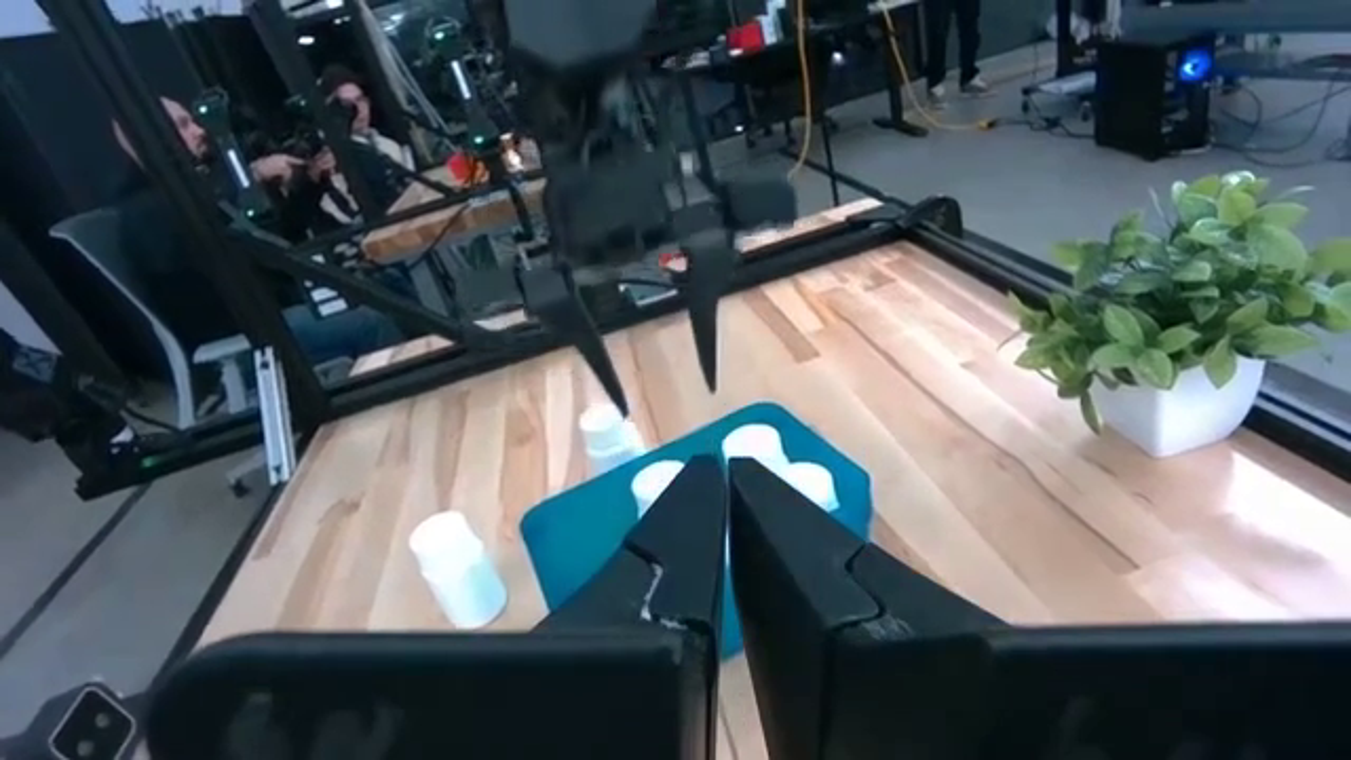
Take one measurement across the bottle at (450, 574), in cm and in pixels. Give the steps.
Real span ≈ 3.8 cm
Endpoints: (430, 585), (486, 556)
Apparent span = √((486 - 430)² + (585 - 556)²) = 63 px
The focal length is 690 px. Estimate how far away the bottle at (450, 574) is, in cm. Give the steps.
Depth = focal length × real span / apparent span = 690 × 3.8 / 63 = 41.6 cm
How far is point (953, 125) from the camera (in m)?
4.28
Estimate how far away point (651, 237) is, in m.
0.34
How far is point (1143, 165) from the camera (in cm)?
296.8
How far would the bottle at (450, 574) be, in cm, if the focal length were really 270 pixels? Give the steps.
Depth = focal length × real span / apparent span = 270 × 3.8 / 63 = 16.3 cm
